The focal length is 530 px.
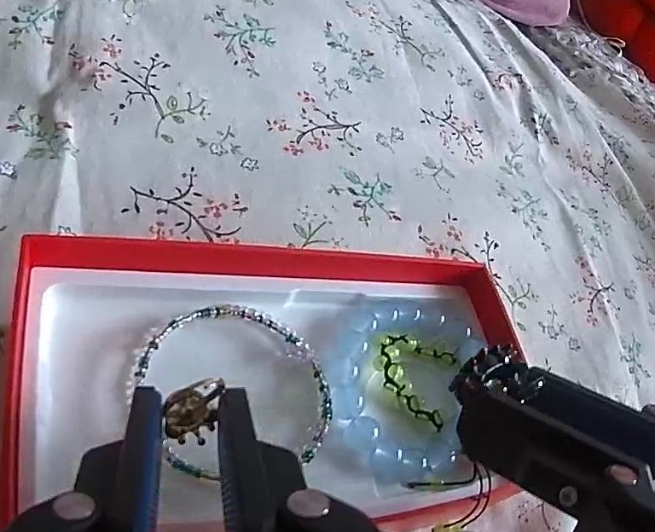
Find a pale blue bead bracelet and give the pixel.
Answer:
(397,471)

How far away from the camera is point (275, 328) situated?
17.4 centimetres

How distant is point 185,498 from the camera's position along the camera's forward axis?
13.1cm

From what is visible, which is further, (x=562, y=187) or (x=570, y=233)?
(x=562, y=187)

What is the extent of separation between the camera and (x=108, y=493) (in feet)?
0.253

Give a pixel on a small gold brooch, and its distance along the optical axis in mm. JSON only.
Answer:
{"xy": [190, 412], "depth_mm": 123}

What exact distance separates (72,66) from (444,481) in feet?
0.865

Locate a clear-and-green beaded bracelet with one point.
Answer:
(316, 373)

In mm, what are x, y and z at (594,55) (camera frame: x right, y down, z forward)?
(388, -280, 621)

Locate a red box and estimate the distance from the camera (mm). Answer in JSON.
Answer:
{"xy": [252, 251], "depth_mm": 171}

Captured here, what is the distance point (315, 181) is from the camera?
27.6 centimetres

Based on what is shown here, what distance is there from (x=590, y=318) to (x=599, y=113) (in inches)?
11.73

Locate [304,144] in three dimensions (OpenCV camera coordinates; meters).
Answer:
(-0.012, -0.068, 0.292)

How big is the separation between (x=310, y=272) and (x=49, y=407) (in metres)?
0.099

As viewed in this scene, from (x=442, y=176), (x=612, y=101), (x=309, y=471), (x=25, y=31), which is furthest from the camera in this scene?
(x=612, y=101)

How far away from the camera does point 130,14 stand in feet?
0.890

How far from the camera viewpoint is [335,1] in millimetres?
364

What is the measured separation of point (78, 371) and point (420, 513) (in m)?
0.111

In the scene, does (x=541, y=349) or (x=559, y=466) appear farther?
(x=541, y=349)

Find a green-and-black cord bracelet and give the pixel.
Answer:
(397, 373)

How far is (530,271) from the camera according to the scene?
0.312 meters

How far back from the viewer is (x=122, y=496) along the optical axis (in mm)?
75
